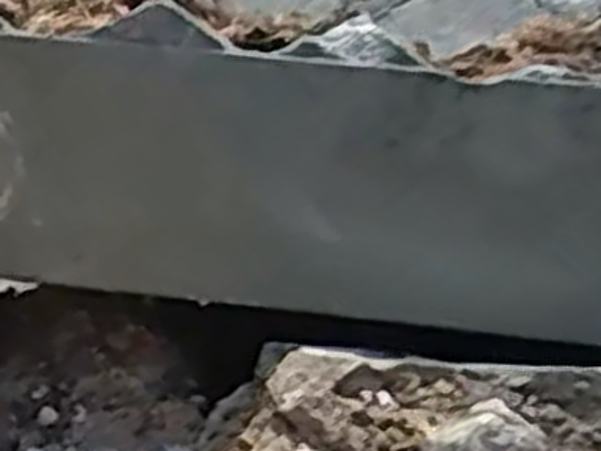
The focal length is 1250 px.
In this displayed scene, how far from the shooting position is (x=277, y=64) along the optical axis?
1.938 feet

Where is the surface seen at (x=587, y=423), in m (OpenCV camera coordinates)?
(0.120, 0.083, 0.524)

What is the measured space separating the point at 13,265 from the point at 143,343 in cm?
7.6

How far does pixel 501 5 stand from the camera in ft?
3.578

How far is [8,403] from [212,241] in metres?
0.128

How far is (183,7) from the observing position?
60.3cm

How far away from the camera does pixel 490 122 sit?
0.577 metres

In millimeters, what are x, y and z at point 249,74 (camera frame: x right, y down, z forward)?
(-24, -72, 595)

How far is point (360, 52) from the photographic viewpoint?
1.964 feet

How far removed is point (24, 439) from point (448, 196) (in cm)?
23.1

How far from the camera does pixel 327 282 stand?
597 mm

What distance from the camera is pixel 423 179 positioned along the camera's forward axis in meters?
0.593

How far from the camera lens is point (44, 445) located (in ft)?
1.884

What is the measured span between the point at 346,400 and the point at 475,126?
0.487 ft

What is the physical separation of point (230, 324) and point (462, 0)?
0.514m

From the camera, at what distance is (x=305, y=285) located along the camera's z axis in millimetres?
597

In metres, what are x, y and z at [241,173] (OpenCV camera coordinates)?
(-0.028, -0.025, 0.601)

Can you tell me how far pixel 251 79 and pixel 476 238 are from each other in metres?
0.131
